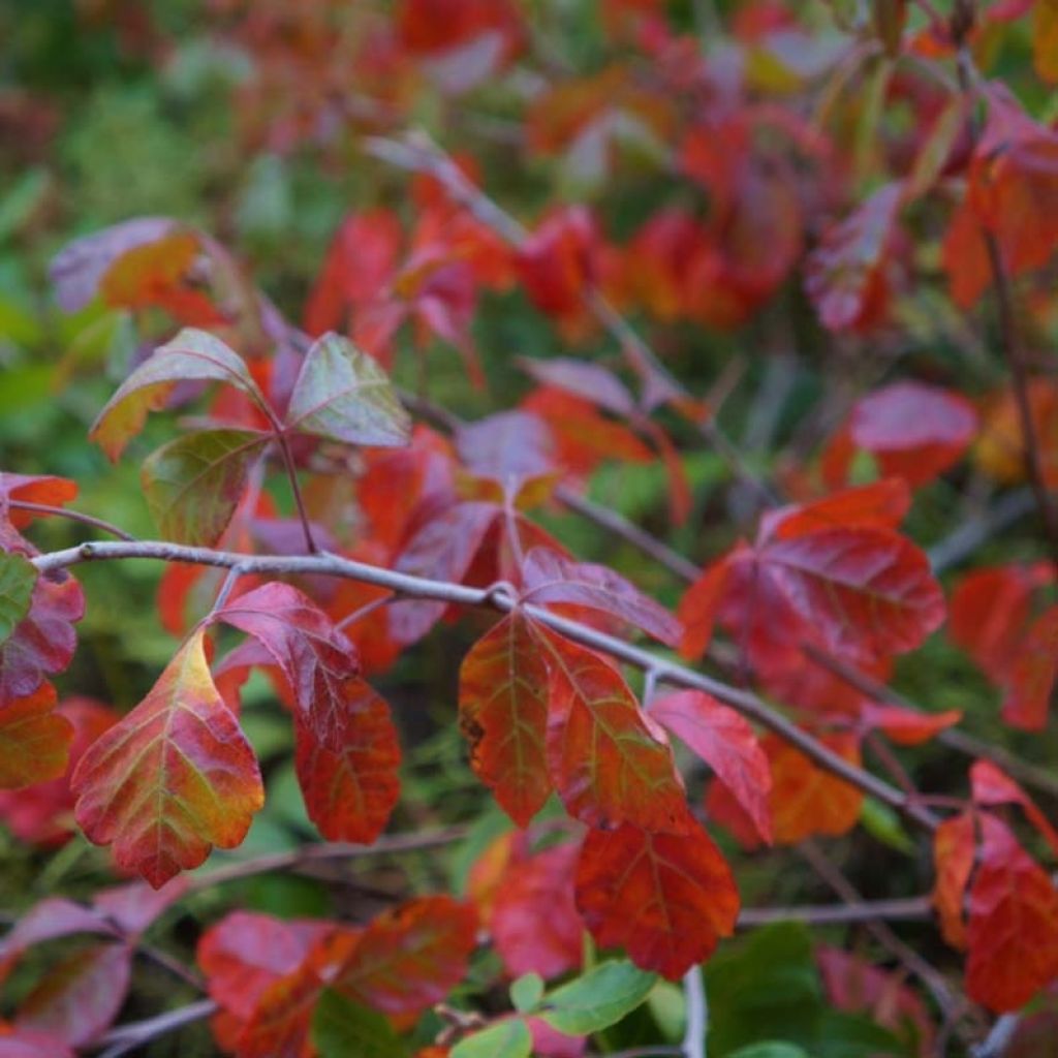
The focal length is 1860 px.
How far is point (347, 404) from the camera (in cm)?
30.1
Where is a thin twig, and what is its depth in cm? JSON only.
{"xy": [502, 604], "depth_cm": 29.6}
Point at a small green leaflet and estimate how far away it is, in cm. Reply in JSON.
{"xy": [598, 998], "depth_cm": 30.9}
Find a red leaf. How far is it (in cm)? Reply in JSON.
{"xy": [170, 775], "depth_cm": 26.7}
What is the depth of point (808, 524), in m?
0.36
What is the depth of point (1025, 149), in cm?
34.4
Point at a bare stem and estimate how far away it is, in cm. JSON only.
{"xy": [71, 517], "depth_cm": 29.2}
